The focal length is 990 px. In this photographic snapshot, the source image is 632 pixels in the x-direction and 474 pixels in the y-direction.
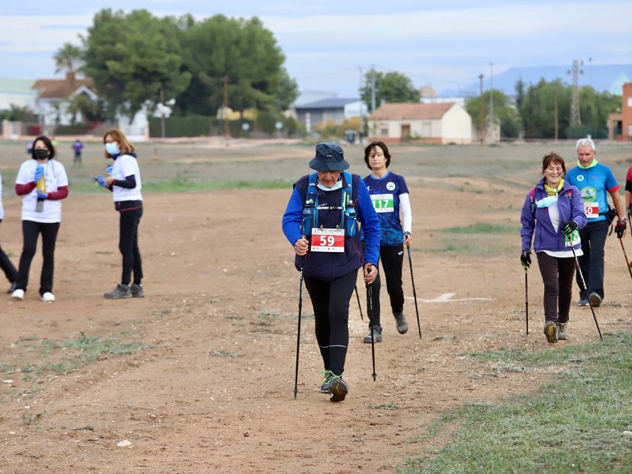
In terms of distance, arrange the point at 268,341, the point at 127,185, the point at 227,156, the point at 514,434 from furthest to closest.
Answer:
the point at 227,156 → the point at 127,185 → the point at 268,341 → the point at 514,434

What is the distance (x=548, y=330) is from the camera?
31.1 feet

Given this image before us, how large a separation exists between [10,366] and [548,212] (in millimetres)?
5467

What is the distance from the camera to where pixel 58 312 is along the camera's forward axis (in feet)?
41.3

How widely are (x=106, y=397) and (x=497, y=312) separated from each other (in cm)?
539

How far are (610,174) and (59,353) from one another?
6520 millimetres

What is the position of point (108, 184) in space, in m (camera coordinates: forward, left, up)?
(12.75, 2.69, 0.68)

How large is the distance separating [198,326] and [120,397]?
11.4ft

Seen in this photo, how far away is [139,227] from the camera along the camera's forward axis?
72.8ft

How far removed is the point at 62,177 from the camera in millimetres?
12708

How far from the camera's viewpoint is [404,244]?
10964 mm

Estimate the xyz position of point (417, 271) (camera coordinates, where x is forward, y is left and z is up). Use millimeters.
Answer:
(15533, -1603, -536)

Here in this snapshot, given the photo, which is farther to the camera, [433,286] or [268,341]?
[433,286]

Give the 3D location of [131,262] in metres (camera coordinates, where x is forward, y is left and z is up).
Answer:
(13.27, 2.49, -0.35)

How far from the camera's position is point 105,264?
17.4 meters

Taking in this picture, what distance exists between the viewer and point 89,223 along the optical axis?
2295 cm

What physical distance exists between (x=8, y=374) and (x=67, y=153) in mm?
59052

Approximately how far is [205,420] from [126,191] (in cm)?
602

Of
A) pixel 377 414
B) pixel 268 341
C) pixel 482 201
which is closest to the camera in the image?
pixel 377 414

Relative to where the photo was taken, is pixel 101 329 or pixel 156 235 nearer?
pixel 101 329

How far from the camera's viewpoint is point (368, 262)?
8.05 metres

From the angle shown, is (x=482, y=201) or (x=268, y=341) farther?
(x=482, y=201)

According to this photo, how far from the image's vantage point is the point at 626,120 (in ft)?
229
